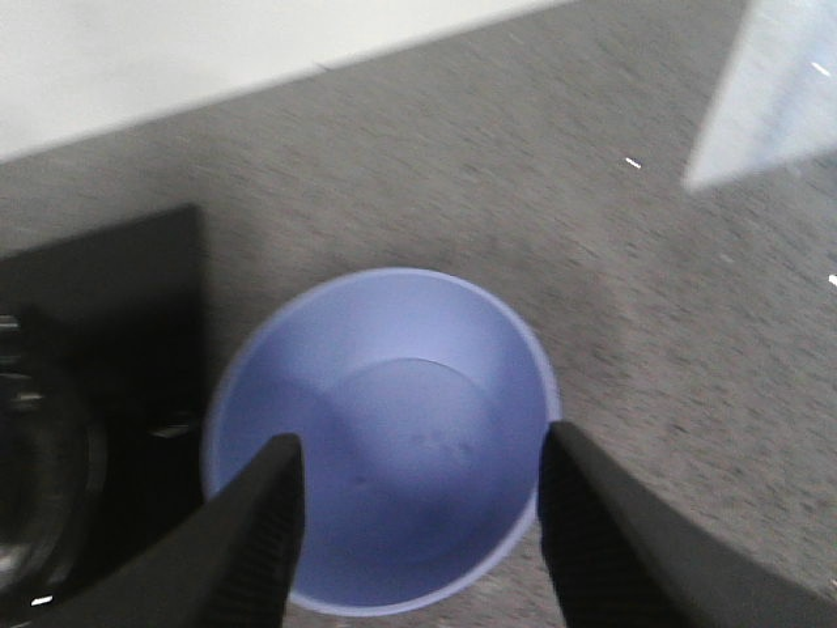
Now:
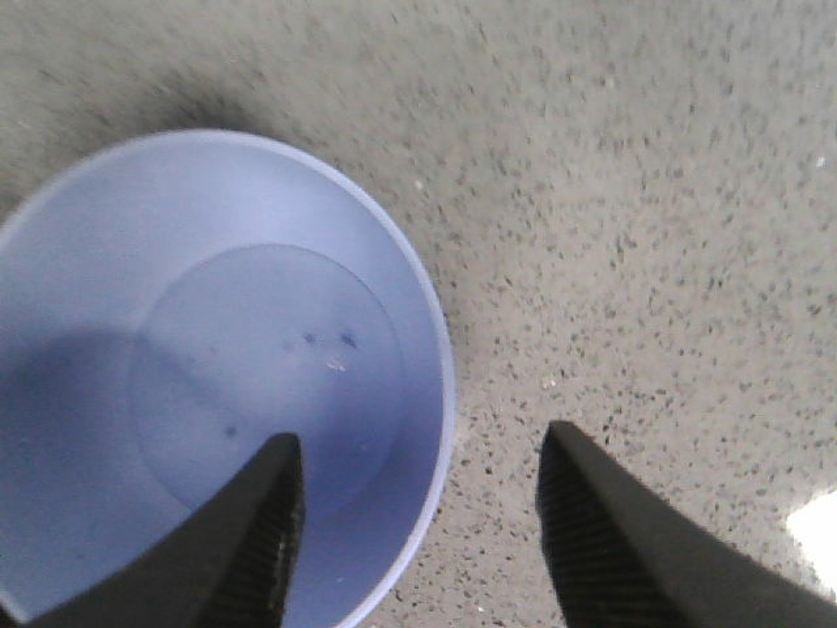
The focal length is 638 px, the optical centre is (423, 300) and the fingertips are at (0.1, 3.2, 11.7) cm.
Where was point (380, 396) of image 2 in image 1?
[476, 490]
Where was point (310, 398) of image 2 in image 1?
[424, 476]
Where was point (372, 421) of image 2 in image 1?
[467, 502]
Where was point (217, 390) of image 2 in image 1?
[361, 450]
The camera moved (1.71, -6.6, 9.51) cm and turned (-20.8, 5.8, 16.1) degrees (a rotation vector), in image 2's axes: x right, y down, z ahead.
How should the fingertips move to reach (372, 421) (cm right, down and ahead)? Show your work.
Match in image 1: (467, 502)
Lens distortion: small
With the camera's turn undone = (467, 502) rotated by (20.8, -5.8, -16.1) degrees = (422, 256)
Disparity in y = 256 - 421 = -165 px
Pixels from centre = 256 - 300 = -44 px
Depth = (focal length · move down - pixels from centre · move ahead) / disparity = (638 · (-6.6) - (-44) · 9.51) / (-165) = (-4210.8 - (-418.44)) / (-165) = -3792.36 / (-165) = 23.0 cm
Right of the camera = (x - centre x) · depth / focal length = (372 - 423) · 23.0 / 638 = -1.8 cm
Down from the camera = (y - centre y) · depth / focal length = (421 - 300) · 23.0 / 638 = 4.4 cm
From the fingertips = (right, down, depth) - fingertips = (-1.8, 4.4, 23.0) - (0.1, 3.2, 11.7) = (-1.9, 1.2, 11.3) cm
Between the fingers? no
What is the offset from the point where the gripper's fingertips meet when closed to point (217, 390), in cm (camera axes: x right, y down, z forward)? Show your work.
Match in image 1: (361, 450)
Lens distortion: small
With the camera's turn undone = (361, 450) rotated by (20.8, -5.8, -16.1) degrees = (309, 239)
Disparity in y = 239 - 390 = -151 px
Pixels from centre = 239 - 300 = -61 px
Depth = (focal length · move down - pixels from centre · move ahead) / disparity = (638 · (-6.6) - (-61) · 9.51) / (-151) = (-4210.8 - (-580.11)) / (-151) = -3630.69 / (-151) = 24.0 cm
Right of the camera = (x - centre x) · depth / focal length = (217 - 423) · 24.0 / 638 = -7.7 cm
Down from the camera = (y - centre y) · depth / focal length = (390 - 300) · 24.0 / 638 = 3.4 cm
From the fingertips = (right, down, depth) - fingertips = (-7.7, 3.4, 24.0) - (0.1, 3.2, 11.7) = (-7.8, 0.2, 12.3) cm
Between the fingers? no
